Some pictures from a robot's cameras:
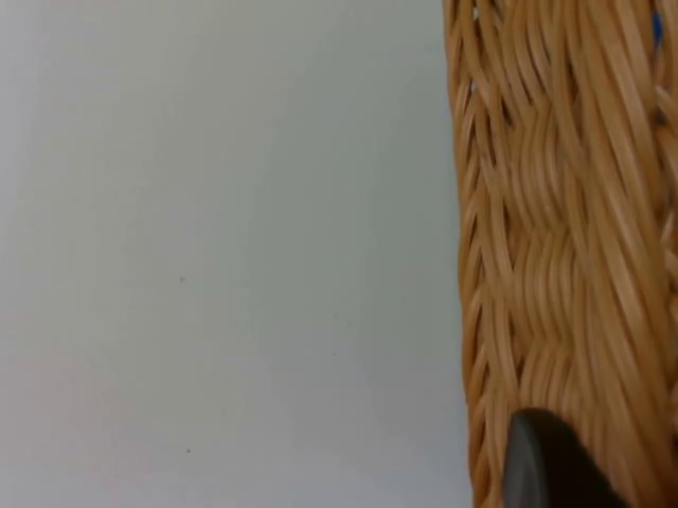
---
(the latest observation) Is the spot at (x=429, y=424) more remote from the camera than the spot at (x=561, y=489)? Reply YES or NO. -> YES.
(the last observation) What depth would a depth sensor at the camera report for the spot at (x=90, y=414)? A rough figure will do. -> About 8 in.
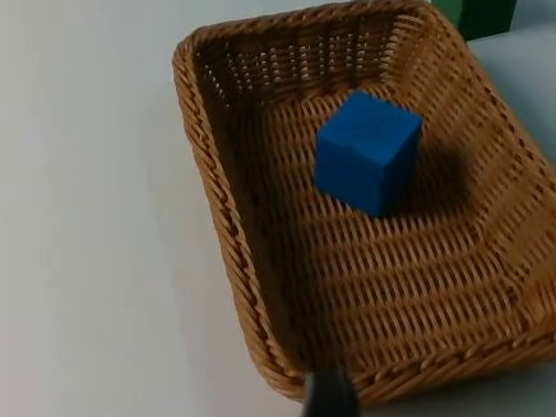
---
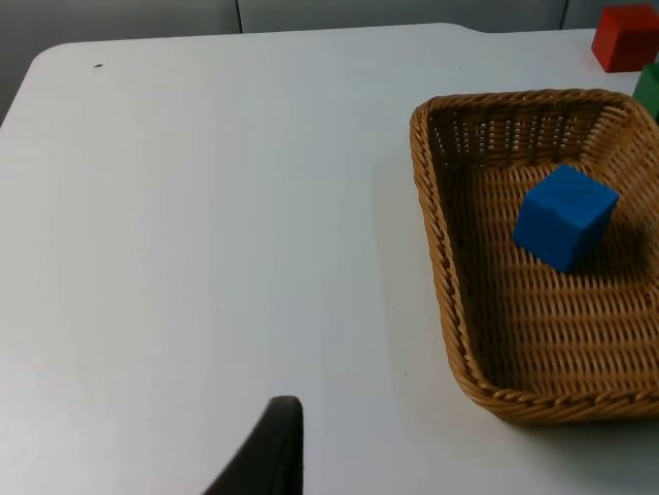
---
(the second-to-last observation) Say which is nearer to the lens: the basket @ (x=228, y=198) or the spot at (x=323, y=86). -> The basket @ (x=228, y=198).
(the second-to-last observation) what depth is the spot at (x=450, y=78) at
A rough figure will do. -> About 21 in.
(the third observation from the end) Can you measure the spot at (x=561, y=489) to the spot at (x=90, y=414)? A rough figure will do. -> About 6 in.
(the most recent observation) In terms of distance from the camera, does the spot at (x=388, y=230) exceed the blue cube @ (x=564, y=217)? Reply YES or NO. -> YES.
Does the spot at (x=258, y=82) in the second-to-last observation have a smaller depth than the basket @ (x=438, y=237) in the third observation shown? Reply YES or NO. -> NO.
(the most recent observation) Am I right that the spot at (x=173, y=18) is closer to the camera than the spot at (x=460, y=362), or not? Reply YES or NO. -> NO.
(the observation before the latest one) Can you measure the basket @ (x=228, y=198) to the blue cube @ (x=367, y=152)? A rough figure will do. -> About 4 in.
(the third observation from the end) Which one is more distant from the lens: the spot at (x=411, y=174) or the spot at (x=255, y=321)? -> The spot at (x=411, y=174).
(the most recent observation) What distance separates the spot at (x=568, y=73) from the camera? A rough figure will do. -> About 27 in.
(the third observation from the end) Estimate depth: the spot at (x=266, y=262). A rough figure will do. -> About 9 in.
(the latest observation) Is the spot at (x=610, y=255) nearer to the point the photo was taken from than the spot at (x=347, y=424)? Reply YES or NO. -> NO.
